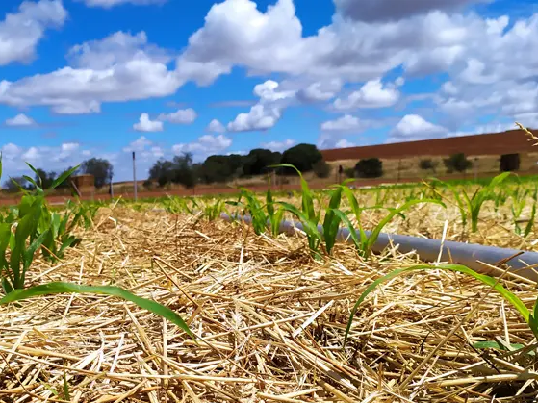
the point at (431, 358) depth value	953 mm
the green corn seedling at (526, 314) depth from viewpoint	878 mm
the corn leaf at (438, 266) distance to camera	883 mm
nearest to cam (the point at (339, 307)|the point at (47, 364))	The point at (47, 364)
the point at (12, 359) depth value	950 mm
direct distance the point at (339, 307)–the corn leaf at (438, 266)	253 mm
